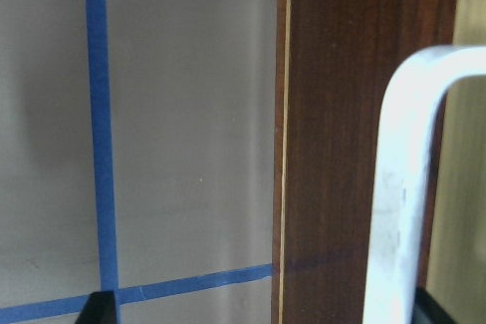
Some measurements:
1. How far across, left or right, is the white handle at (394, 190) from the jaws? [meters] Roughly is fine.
Right 0.04 meters
